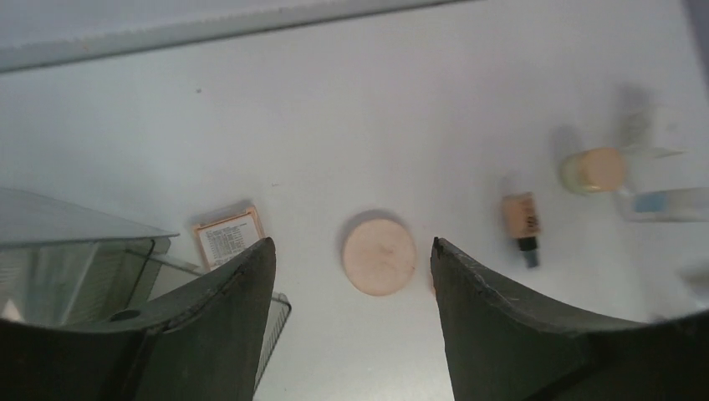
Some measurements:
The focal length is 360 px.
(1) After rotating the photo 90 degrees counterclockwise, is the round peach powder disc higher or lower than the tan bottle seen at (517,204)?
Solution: lower
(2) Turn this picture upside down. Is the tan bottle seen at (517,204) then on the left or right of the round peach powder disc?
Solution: left
